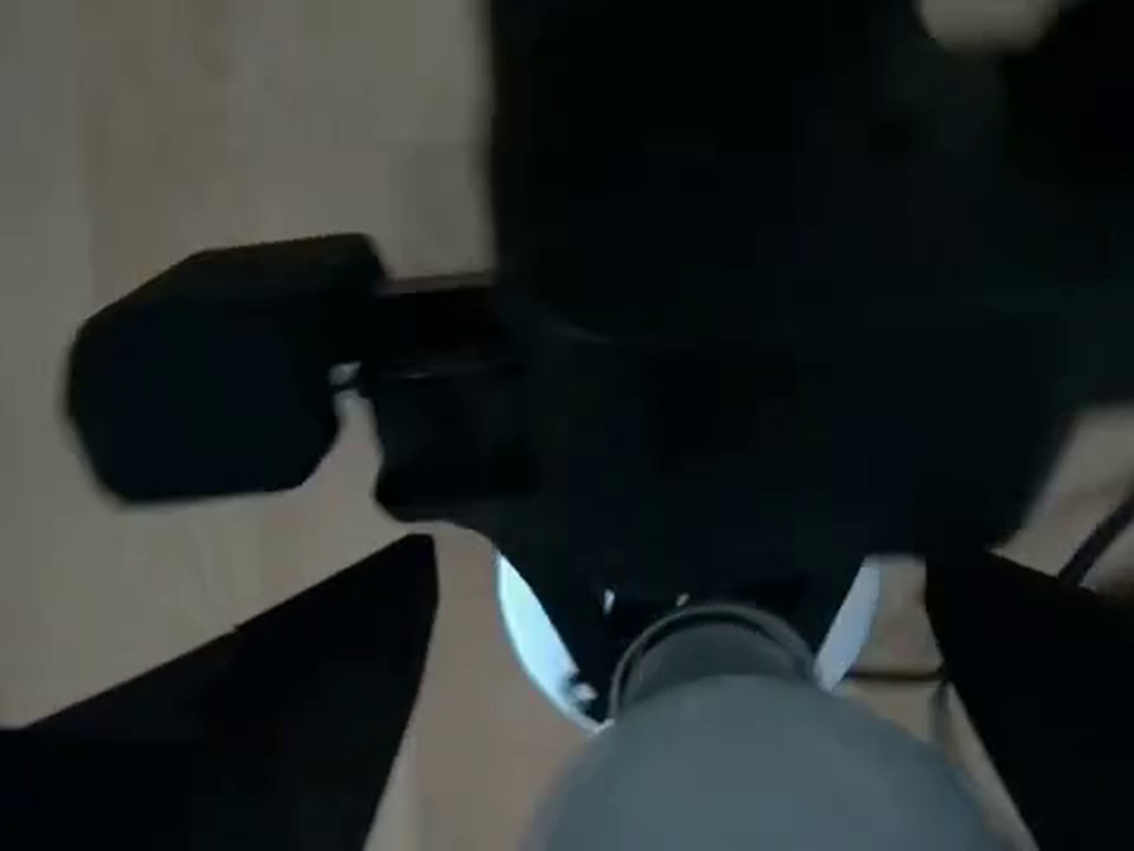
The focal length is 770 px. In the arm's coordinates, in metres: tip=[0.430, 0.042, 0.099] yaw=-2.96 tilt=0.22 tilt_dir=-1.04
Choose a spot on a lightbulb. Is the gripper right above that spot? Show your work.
Lightbulb: pixel (771, 757)
Where the gripper would land: (675, 441)
Error right in the picture ~ 0.008 m
Error up in the picture ~ -0.010 m
Picture right, in the arm's axes = (cos(yaw), sin(yaw)) = (cos(-2.96), sin(-2.96)) = (-0.984, -0.181)
Picture up, in the arm's axes = (-sin(yaw), cos(yaw)) = (0.181, -0.984)
Move = error right * picture right + error up * picture up = 0.008 * (-0.984, -0.181) + (-0.010) * (0.181, -0.984) = (-0.010, 0.008) m
New position = tip + move = (0.430, 0.042) + (-0.010, 0.008) = (0.420, 0.050) m
Distance to move = sqrt((-0.010)**2 + 0.008**2) = 0.013 m
Lined up (within 0.02 m)? 0.013 < 0.02, so yes
